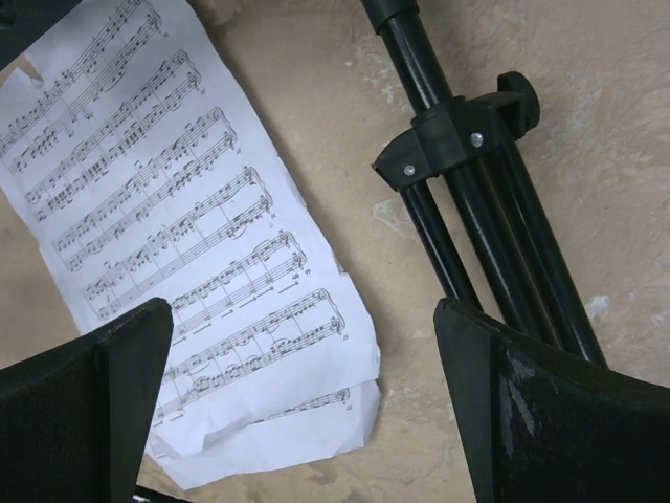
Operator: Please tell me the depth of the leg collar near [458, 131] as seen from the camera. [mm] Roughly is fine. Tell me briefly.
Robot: Estimated at 188 millimetres.
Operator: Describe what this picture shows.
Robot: Two dark gripper fingers reach over a worn tan surface where printed sheet music lies on the left and a folded black stand with tripod-style legs lies on the right.
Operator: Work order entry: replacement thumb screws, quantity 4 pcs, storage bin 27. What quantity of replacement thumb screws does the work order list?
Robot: 4 pcs
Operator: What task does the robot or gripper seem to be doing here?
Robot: Possibly handling a folded black stand
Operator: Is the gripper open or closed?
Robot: Open
